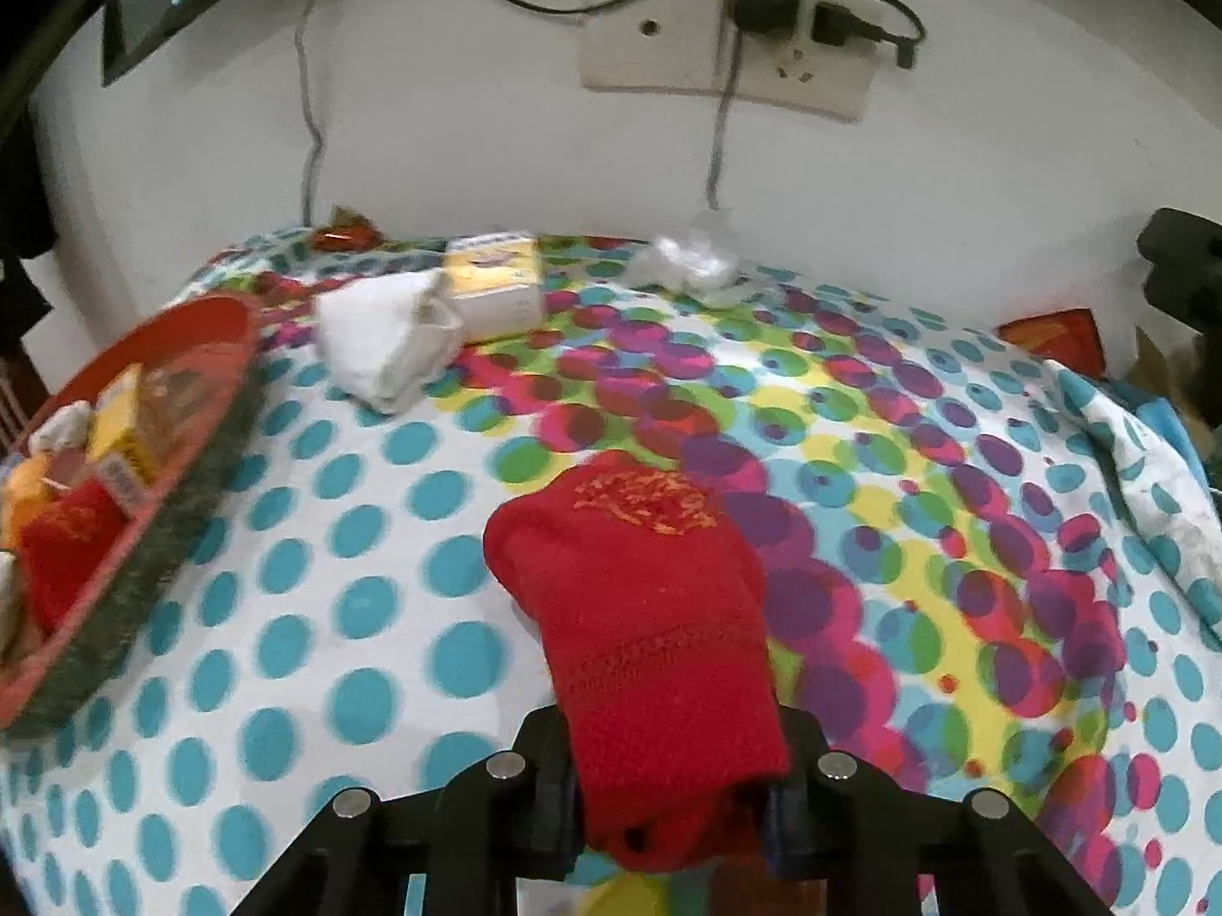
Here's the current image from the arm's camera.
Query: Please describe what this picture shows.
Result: A black gripper holds a red cloth item with orange markings above a surface covered in a colourful dotted cloth, with a tray of small items at the left and a white wall with electrical sockets behind.
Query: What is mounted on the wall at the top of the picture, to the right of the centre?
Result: An electrical socket panel
Query: How much jaw opening does the red sock located at <647, 629> require, in cm? Just the number.
Result: 4.1
